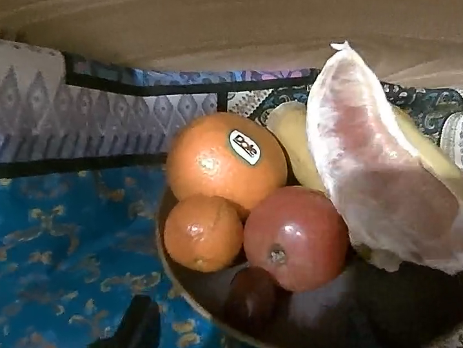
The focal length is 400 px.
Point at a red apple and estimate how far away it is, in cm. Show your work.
Pixel: (297, 238)
Edges: (254, 208), (342, 268)
Apparent span = sqrt((342 - 254)^2 + (268 - 208)^2) = 107 px
Actual span: about 5.0 cm
Depth = focal length * actual span / apparent span = 400 * 5.0 / 107 = 18.7 cm
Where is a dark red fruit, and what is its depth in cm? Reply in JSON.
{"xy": [252, 299], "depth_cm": 16.5}
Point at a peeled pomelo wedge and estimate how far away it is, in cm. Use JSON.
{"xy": [384, 180], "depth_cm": 16.1}
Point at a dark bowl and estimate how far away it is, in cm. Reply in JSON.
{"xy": [423, 303], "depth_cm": 18.2}
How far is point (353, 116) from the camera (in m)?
0.17
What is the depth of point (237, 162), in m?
0.19
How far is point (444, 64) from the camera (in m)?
0.33
